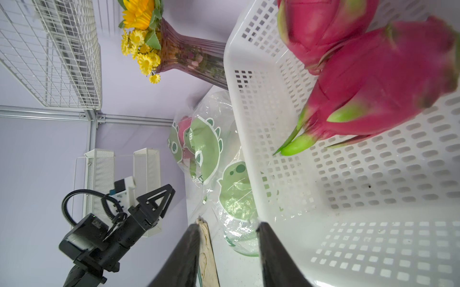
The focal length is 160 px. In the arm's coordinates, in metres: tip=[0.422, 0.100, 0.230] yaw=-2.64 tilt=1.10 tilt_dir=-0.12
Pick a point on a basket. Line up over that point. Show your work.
Basket: at (348, 198)
Spot straight below the gripper: (367, 191)
Offset right in the picture ≈ -0.023 m
Offset up in the picture ≈ -0.013 m
Picture right, in the arm's axes = (cos(yaw), sin(yaw)) = (cos(-2.64), sin(-2.64)) = (-0.877, -0.481)
Picture up, in the arm's axes = (-sin(yaw), cos(yaw)) = (0.481, -0.877)
Move = offset right · picture right + offset up · picture up = -0.023 · (-0.877, -0.481) + (-0.013) · (0.481, -0.877) = (0.014, 0.022) m
Target = tip + move = (0.422, 0.100) + (0.014, 0.022) = (0.436, 0.122) m
Distance to move = √(0.014² + 0.022²) = 0.026 m
Lined up to begin with (within 0.02 m)? 0.026 ≥ 0.02, so no
